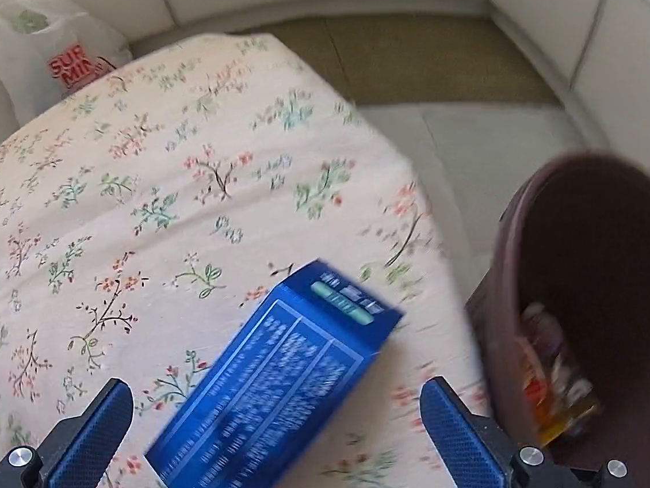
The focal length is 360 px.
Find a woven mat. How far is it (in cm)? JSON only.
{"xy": [416, 58], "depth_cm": 61.0}
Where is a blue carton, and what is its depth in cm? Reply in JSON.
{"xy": [275, 403], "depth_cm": 14.2}
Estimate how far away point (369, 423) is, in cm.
16.8
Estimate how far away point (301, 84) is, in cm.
26.6
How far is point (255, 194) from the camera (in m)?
0.23
